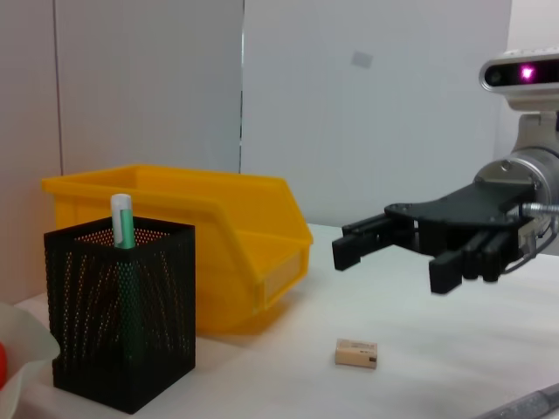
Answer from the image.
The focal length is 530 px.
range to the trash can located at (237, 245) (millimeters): 422
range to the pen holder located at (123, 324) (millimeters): 333
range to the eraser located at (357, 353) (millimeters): 409
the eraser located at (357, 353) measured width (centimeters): 2.0
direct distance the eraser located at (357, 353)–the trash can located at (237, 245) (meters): 0.125
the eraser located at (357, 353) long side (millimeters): 32
